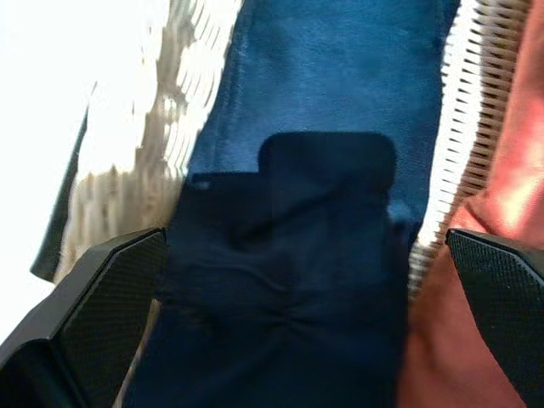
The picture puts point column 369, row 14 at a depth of 154 millimetres.
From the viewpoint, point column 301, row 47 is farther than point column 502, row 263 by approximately 76 millimetres.
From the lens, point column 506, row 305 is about 80 millimetres away.
